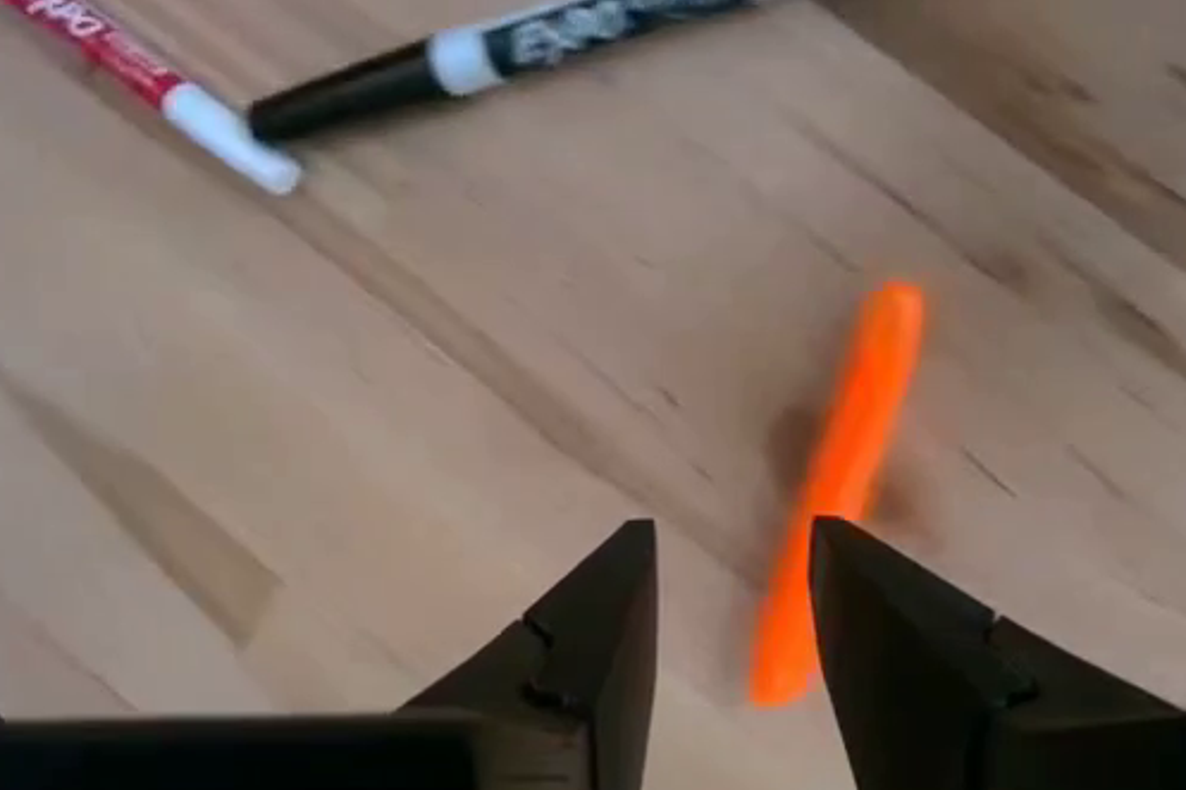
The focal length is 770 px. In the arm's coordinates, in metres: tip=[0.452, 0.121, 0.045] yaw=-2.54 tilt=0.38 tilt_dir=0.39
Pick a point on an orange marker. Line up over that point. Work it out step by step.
Orange marker: pixel (848, 464)
Going straight down, the gripper lands at: (807, 448)
Gap right in the image ≈ 0.009 m
Gap up in the image ≈ 0.001 m
Image right, in the arm's axes = (cos(yaw), sin(yaw)) = (cos(-2.54), sin(-2.54)) = (-0.824, -0.566)
Image up, in the arm's axes = (-sin(yaw), cos(yaw)) = (0.566, -0.824)
Move = gap right × image right + gap up × image up = 0.009 × (-0.824, -0.566) + 0.001 × (0.566, -0.824) = (-0.007, -0.006) m
New position = tip + move = (0.452, 0.121) + (-0.007, -0.006) = (0.445, 0.115) m
Length of the move = √((-0.007)² + (-0.006)²) = 0.009 m
Already lined up (within 0.02 m)? 0.009 < 0.02, so yes
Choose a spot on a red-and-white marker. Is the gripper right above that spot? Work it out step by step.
Red-and-white marker: pixel (130, 72)
Going straight down, the gripper lands at: (807, 448)
Gap right in the image ≈ -0.145 m
Gap up in the image ≈ 0.074 m
Image right, in the arm's axes = (cos(yaw), sin(yaw)) = (cos(-2.54), sin(-2.54)) = (-0.824, -0.566)
Image up, in the arm's axes = (-sin(yaw), cos(yaw)) = (0.566, -0.824)
Move = gap right × image right + gap up × image up = -0.145 × (-0.824, -0.566) + 0.074 × (0.566, -0.824) = (0.161, 0.021) m
New position = tip + move = (0.452, 0.121) + (0.161, 0.021) = (0.613, 0.142) m
Length of the move = √(0.161² + 0.021²) = 0.162 m
Lined up (within 0.02 m)? 0.162 ≥ 0.02, so no
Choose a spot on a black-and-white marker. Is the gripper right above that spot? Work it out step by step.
Black-and-white marker: pixel (509, 44)
Going straight down, the gripper lands at: (807, 448)
Gap right in the image ≈ -0.055 m
Gap up in the image ≈ 0.074 m
Image right, in the arm's axes = (cos(yaw), sin(yaw)) = (cos(-2.54), sin(-2.54)) = (-0.824, -0.566)
Image up, in the arm's axes = (-sin(yaw), cos(yaw)) = (0.566, -0.824)
Move = gap right × image right + gap up × image up = -0.055 × (-0.824, -0.566) + 0.074 × (0.566, -0.824) = (0.087, -0.030) m
New position = tip + move = (0.452, 0.121) + (0.087, -0.030) = (0.539, 0.091) m
Length of the move = √(0.087² + (-0.030)²) = 0.092 m
Lined up (within 0.02 m)? 0.092 ≥ 0.02, so no
